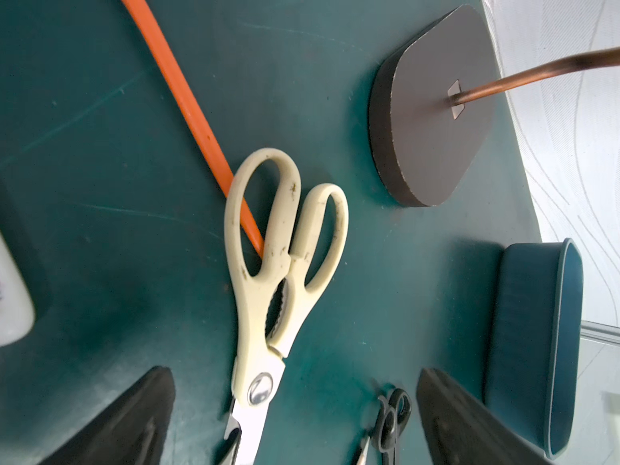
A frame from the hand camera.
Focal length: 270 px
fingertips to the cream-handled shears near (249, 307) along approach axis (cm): 3
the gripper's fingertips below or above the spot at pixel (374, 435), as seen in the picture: above
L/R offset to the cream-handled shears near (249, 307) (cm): 2 left
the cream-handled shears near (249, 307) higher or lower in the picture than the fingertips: higher
